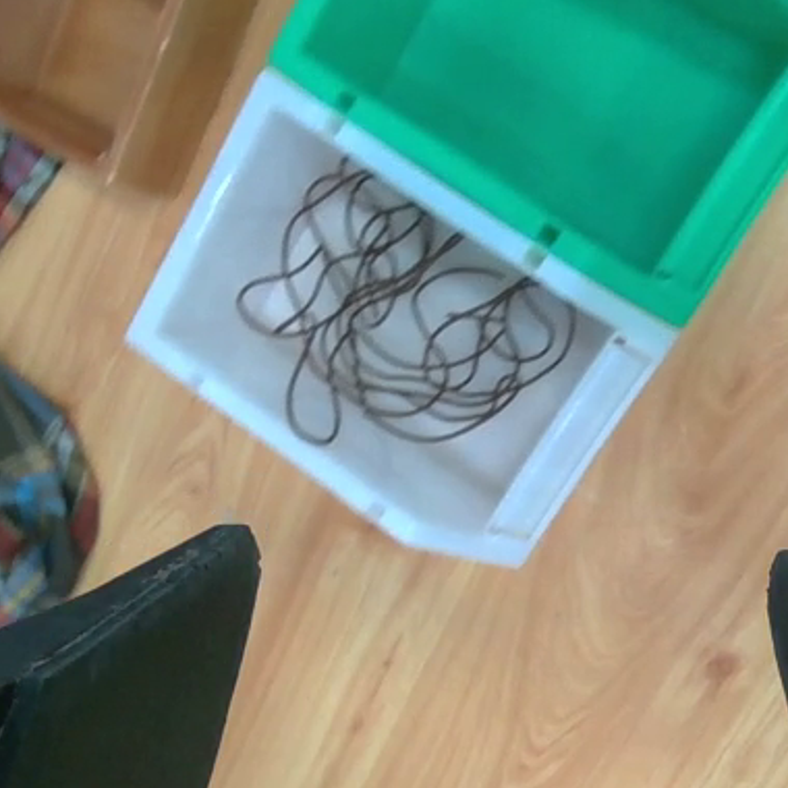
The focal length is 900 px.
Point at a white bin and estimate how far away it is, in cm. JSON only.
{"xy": [463, 498], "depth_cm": 39.2}
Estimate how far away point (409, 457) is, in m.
0.394
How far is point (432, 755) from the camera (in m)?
0.439
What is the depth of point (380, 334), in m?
0.406
